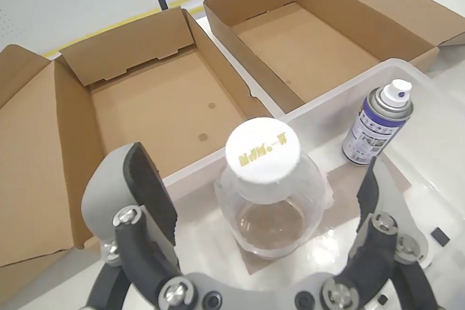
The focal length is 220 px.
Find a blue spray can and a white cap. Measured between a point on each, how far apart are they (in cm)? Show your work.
Blue spray can: at (379, 121), depth ≈ 20.2 cm
White cap: at (262, 155), depth ≈ 8.1 cm
Gap in the image plane ≈ 11.3 cm
Depth gap = 20.2 − 8.1 = 12.1 cm
Total distance = √(gap in the image plane² + depth gap²) = √(11.3² + 12.1²) = 16.6 cm
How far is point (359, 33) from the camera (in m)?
0.38
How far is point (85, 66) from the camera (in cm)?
34.7
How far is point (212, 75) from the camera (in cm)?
37.1
